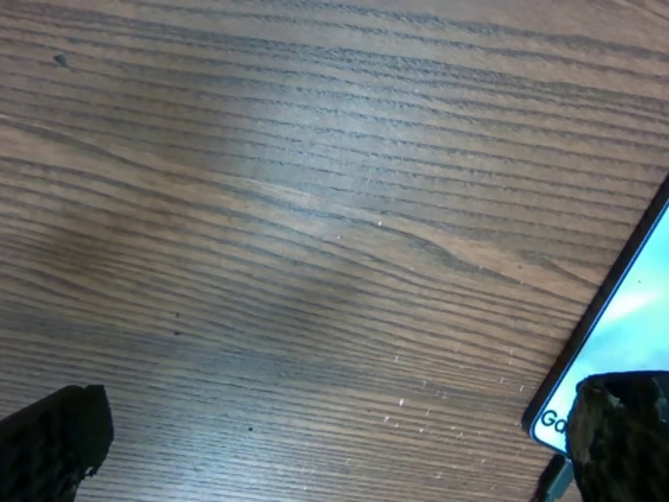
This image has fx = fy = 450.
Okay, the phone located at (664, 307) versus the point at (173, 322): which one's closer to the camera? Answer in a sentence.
Of the phone located at (664, 307) and the point at (173, 322), the lower depth value goes to the point at (173, 322).

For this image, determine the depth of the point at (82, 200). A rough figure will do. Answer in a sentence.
Measured from the camera, the point at (82, 200) is 0.17 meters away.

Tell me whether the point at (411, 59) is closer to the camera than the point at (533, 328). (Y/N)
Y.

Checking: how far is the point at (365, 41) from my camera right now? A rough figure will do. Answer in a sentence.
In this image, the depth of the point at (365, 41) is roughly 0.19 meters.

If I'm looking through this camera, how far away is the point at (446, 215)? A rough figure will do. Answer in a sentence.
From the lens, the point at (446, 215) is about 0.21 meters away.

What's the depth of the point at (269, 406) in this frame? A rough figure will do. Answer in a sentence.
The point at (269, 406) is at a depth of 0.21 meters.

